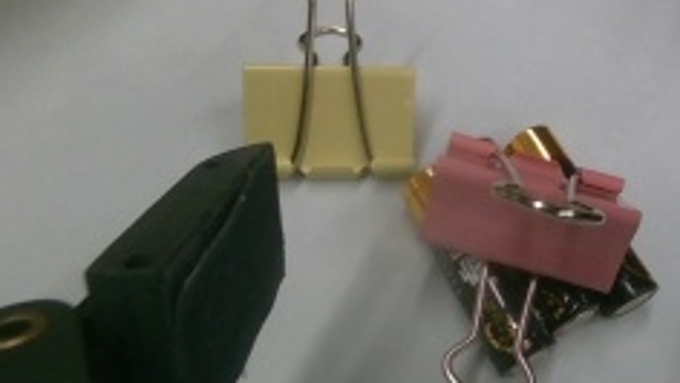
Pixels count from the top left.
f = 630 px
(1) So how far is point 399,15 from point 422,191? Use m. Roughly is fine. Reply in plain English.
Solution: The distance separating point 399,15 and point 422,191 is roughly 0.07 m.
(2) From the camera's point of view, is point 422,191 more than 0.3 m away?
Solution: no
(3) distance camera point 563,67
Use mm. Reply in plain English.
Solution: The distance between the lens and point 563,67 is 184 mm.
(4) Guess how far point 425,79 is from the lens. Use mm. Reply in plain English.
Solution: The distance between the lens and point 425,79 is 180 mm.
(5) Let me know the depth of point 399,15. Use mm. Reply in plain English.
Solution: Looking through the camera, point 399,15 is about 194 mm away.
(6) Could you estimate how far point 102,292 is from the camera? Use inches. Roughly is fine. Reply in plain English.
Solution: From where the picture was taken, point 102,292 is about 3 in away.
